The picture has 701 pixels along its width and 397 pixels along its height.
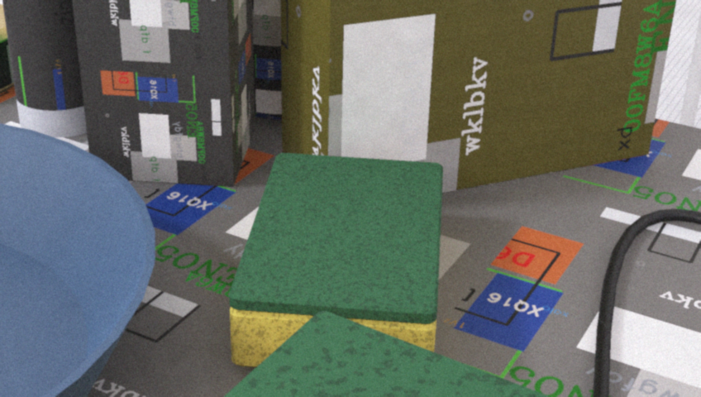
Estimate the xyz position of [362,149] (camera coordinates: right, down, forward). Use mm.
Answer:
(5, -22, 469)

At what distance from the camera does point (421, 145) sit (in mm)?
480

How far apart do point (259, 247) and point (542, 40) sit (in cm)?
17.2

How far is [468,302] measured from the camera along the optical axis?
1.386 ft

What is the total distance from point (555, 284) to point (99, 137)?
21.7 cm

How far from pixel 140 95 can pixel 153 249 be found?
0.432ft

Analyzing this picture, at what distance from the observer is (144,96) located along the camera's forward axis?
47.9 centimetres

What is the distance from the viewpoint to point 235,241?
458 millimetres

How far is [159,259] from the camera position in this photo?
17.49 inches

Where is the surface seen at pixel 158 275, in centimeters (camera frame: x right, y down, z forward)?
(-7.8, 3.1, 43.4)

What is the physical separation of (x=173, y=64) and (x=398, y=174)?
11.2 cm

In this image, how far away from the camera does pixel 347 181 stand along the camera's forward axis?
442 millimetres

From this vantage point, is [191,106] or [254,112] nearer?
[191,106]

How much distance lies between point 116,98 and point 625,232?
234 mm

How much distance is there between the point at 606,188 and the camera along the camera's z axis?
50.7 centimetres

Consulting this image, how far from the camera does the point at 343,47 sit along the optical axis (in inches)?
17.38

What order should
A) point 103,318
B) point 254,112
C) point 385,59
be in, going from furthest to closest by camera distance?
point 254,112
point 385,59
point 103,318

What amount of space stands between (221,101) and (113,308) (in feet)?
0.442

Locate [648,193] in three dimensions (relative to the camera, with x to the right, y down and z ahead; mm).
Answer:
(141, -2, 503)

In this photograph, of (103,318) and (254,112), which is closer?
(103,318)

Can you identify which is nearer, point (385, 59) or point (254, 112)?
point (385, 59)

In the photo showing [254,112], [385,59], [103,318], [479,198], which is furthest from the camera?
[254,112]

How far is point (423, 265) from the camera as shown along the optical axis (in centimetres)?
38.7
